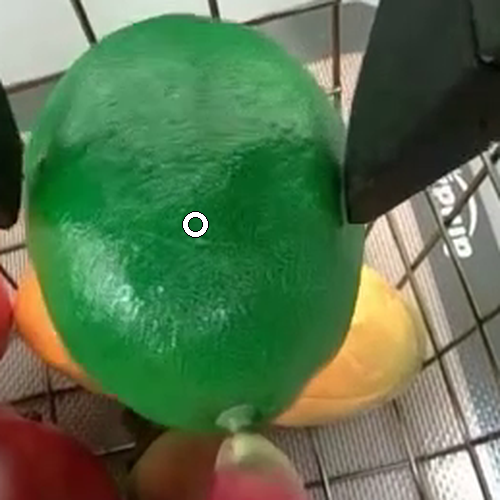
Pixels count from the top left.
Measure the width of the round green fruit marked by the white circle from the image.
0.05 m
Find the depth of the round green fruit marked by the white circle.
0.09 m
